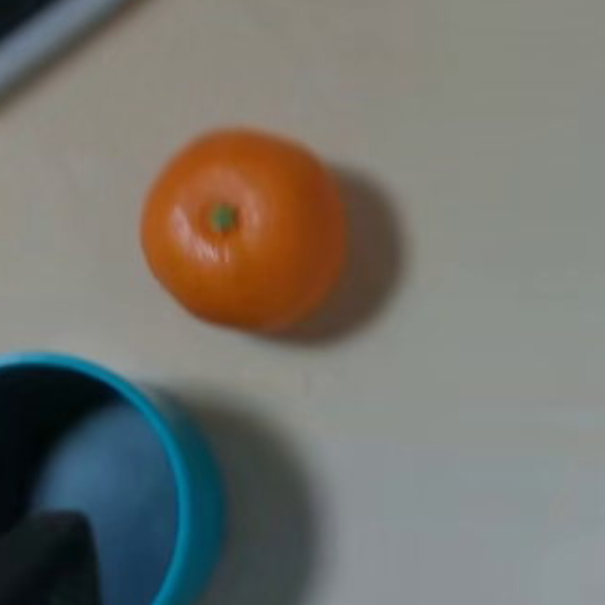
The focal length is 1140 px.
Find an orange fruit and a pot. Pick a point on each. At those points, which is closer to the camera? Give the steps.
Orange fruit: at (244, 227), depth ≈ 40.4 cm
Pot: at (38, 491), depth ≈ 45.6 cm
Compare the depths: 40.4 < 45.6
Closer: orange fruit
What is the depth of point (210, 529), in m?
0.423
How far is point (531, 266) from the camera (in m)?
0.457
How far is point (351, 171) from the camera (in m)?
0.467
